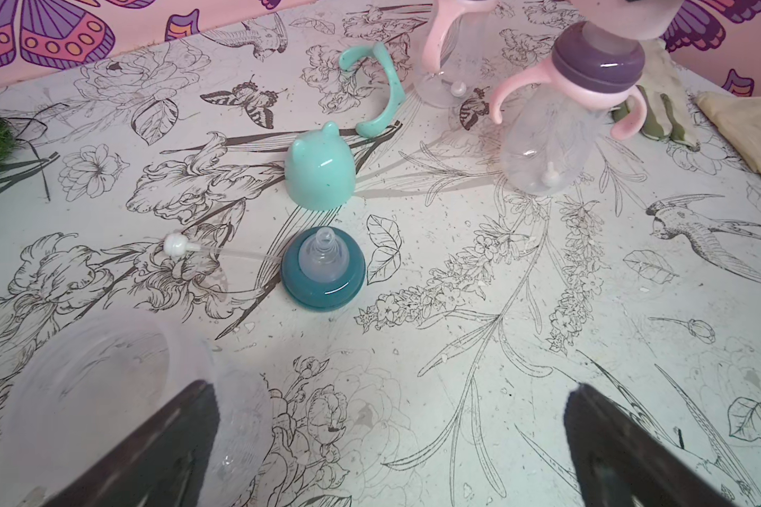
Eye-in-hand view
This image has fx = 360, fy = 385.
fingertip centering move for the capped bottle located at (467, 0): Right by 7.1 cm / up by 9.4 cm
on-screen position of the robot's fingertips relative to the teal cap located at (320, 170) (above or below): Below
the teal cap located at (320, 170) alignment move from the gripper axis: Left by 6.2 cm / down by 2.9 cm
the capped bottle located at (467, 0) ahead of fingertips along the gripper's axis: 31.5 cm
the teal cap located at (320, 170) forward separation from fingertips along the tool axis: 22.4 cm
